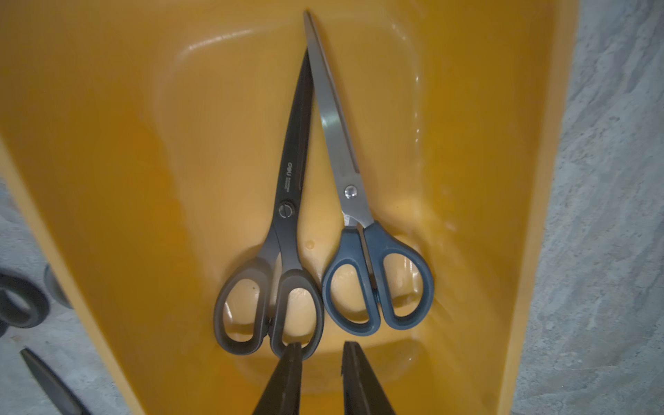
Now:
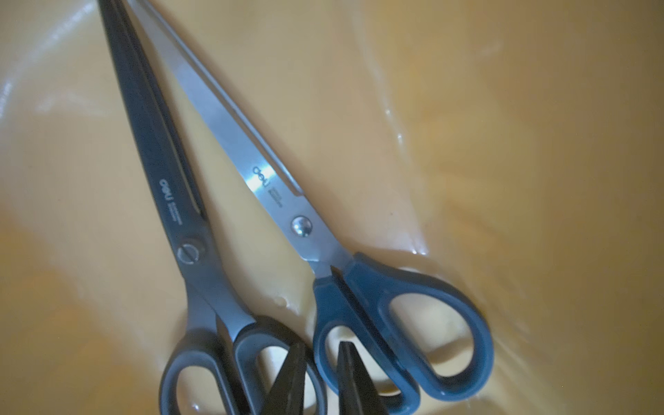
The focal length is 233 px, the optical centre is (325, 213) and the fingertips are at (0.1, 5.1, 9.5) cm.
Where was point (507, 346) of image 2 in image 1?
[440, 301]
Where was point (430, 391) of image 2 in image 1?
[388, 320]
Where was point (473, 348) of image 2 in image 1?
[420, 299]
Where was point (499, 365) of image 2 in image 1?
[432, 314]
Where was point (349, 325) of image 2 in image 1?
[355, 265]
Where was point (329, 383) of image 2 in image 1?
[327, 307]
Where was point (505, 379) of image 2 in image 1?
[434, 325]
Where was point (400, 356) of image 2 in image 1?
[380, 292]
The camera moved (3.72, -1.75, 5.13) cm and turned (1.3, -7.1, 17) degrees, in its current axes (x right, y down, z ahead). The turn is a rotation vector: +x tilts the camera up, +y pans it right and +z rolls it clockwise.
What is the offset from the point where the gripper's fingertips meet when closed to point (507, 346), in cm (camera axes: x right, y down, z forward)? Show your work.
Same point in image 1: (440, 301)
Lens distortion: small
With the camera's turn undone = (440, 301) rotated by (-1.3, 7.1, -17) degrees = (503, 269)
Parallax in y = 269 - 346 = -77 px
Pixels from centre = 269 - 213 = 56 px
Depth = (focal length * move down - pixels from centre * move ahead) / parallax = (233 * (-1.75) - 56 * 5.13) / (-77) = (-407.75 - 287.28) / (-77) = -695.03 / (-77) = 9.0 cm
Right of the camera ~ 7.1 cm
Down from the camera ~ 4.8 cm
Offset = (right, down, depth) - fingertips = (7.1, 4.8, 9.0) - (0.1, 5.1, 9.5) = (7.0, -0.3, -0.5) cm
Is that point where the fingertips would close? no
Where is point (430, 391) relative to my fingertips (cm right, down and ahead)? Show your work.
Same point in image 1: (388, 320)
Lens distortion: small
With the camera's turn undone = (388, 320) rotated by (-1.3, 7.1, -17) degrees = (452, 303)
Parallax in y = 303 - 391 = -88 px
Pixels from centre = 303 - 213 = 90 px
Depth = (focal length * move down - pixels from centre * move ahead) / parallax = (233 * (-1.75) - 90 * 5.13) / (-88) = (-407.75 - 461.7) / (-88) = -869.45 / (-88) = 9.9 cm
Right of the camera ~ 4.5 cm
Down from the camera ~ 7.1 cm
Offset = (right, down, depth) - fingertips = (4.5, 7.1, 9.9) - (0.1, 5.1, 9.5) = (4.4, 2.0, 0.4) cm
Is that point where the fingertips would close? no
